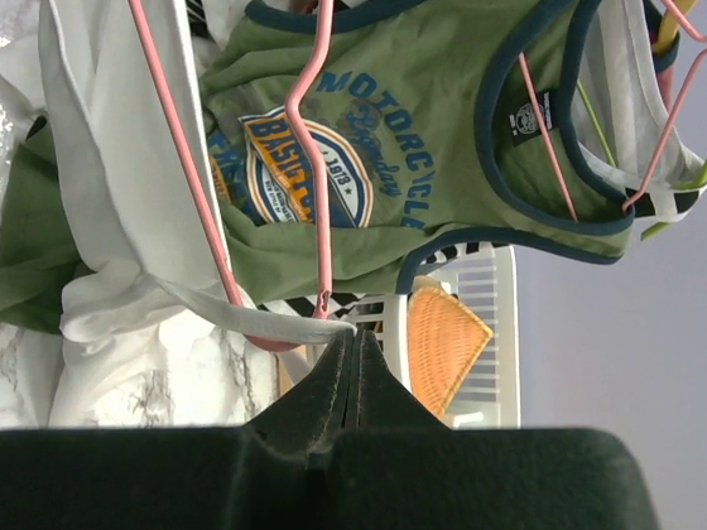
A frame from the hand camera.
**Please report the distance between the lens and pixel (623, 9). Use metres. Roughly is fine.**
0.36 metres

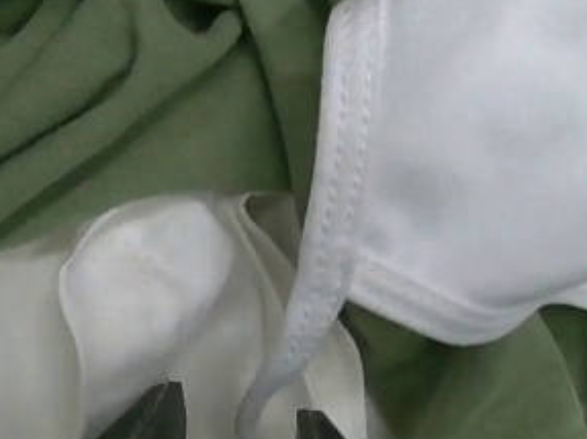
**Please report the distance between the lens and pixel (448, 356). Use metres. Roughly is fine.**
0.16 metres

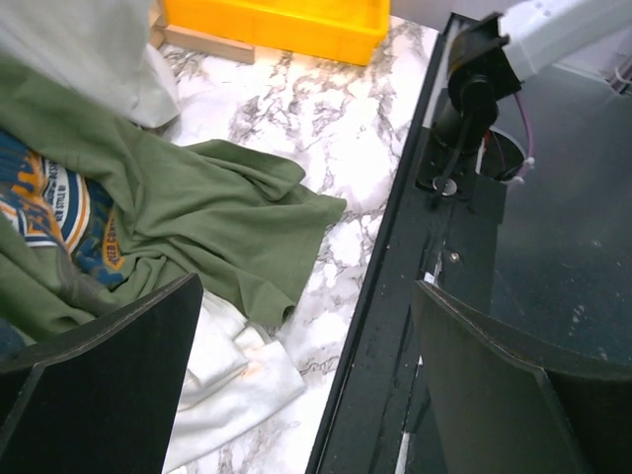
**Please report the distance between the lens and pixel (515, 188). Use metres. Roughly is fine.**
0.50 metres

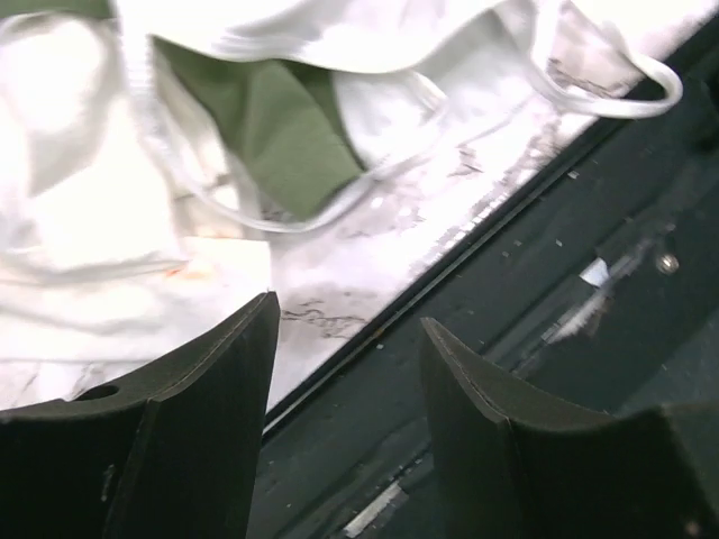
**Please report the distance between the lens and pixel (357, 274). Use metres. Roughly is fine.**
0.21 metres

